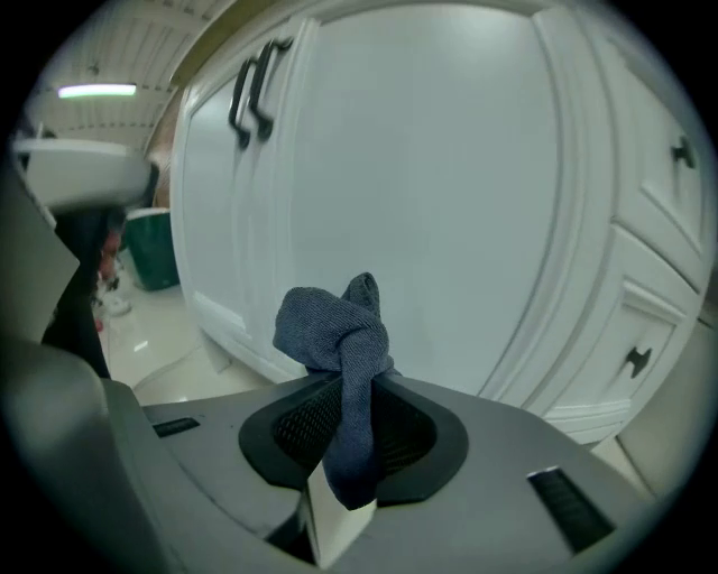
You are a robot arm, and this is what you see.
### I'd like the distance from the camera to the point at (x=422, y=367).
14 cm

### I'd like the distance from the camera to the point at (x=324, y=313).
10 cm

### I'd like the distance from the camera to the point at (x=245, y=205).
16 cm

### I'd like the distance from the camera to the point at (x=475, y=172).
8 cm

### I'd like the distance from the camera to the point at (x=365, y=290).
11 cm

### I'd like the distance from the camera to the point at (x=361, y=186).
11 cm

